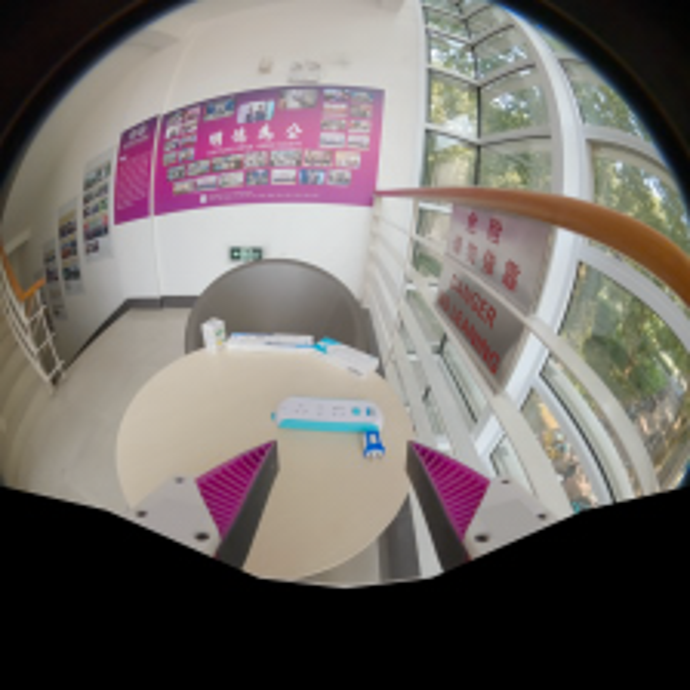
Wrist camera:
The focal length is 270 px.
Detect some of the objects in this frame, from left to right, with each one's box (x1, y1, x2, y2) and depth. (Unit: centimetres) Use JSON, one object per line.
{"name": "purple wall poster", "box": [154, 86, 382, 216], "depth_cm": 179.3}
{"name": "gray chair", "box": [185, 259, 373, 351], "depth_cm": 125.8}
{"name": "small white box", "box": [200, 317, 225, 351], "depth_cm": 61.4}
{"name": "green exit sign", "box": [231, 246, 262, 262], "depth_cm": 232.5}
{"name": "white power strip", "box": [274, 397, 382, 431], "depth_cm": 46.5}
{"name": "small white box", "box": [314, 339, 379, 376], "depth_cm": 63.8}

